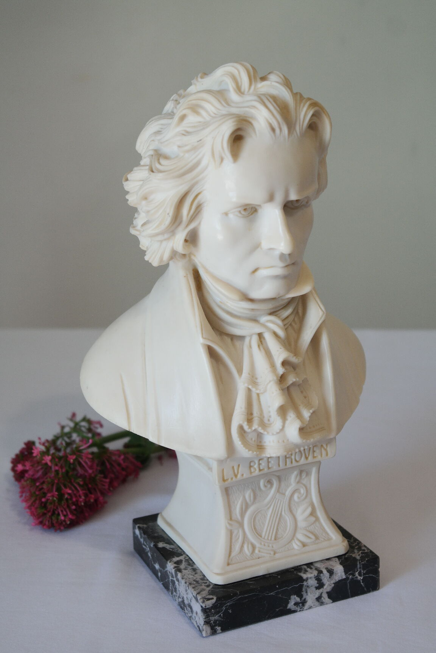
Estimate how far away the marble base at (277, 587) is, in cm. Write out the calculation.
Endpoints: (135, 552), (379, 563)
Real size ≈ 14.2 cm
Size in pixels = √((379 − 135)² + (563 − 552)²) = 244 px
Focal length ≈ 1250 px
Depth = focal length × real size ÷ size in pixels = 1250 × 14.2 ÷ 244 = 72.7 cm
